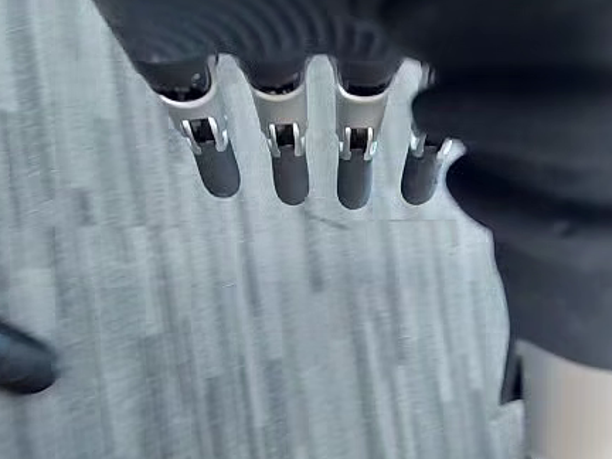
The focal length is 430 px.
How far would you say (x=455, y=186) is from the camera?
0.197 ft

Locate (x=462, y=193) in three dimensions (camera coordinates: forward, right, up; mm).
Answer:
(58, 22, 5)

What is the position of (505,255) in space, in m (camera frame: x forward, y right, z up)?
(0.053, 0.026, -0.003)

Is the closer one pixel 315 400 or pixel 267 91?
pixel 267 91

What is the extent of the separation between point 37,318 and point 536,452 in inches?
23.02

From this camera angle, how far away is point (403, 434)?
0.810 m

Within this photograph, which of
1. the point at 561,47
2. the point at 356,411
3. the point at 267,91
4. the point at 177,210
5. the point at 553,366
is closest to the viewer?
the point at 561,47

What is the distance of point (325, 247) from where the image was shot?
2.552 feet

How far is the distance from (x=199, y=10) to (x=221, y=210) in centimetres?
62.3

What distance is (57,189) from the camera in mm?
567

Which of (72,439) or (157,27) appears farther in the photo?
(72,439)

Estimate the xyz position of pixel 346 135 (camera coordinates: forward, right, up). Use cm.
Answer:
(14.8, 1.4, 3.1)

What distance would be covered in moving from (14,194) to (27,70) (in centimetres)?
15.5

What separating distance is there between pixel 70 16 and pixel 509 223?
2.318 ft

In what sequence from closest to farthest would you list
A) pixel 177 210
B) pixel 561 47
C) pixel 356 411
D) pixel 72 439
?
1. pixel 561 47
2. pixel 72 439
3. pixel 177 210
4. pixel 356 411

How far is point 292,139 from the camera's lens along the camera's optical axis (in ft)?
0.505

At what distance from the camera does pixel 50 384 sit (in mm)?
521

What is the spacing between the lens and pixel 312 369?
2.360ft

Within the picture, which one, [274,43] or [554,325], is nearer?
[554,325]

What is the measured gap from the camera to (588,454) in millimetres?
65

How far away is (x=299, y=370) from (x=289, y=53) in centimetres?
68.0

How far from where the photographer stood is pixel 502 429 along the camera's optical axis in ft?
3.251

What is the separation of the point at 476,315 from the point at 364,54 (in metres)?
1.038
